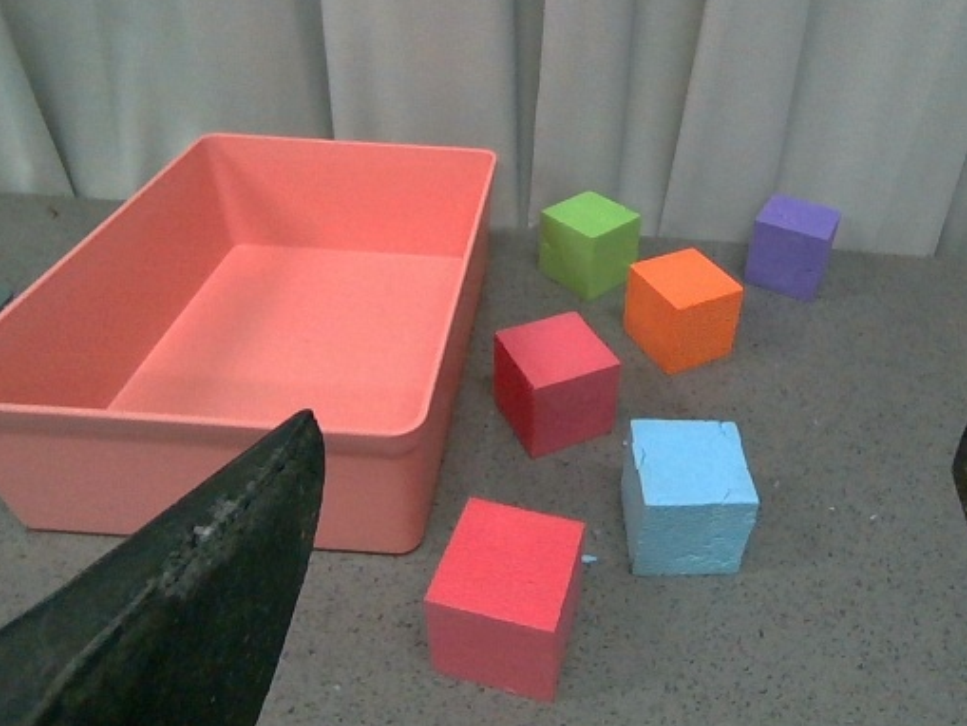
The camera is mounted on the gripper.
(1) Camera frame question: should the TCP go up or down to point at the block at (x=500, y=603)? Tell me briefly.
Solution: The gripper should go down.
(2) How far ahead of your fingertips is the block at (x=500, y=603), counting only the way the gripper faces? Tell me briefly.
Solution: Still 0.141 m.
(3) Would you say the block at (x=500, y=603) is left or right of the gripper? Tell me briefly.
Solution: I'm going with left.
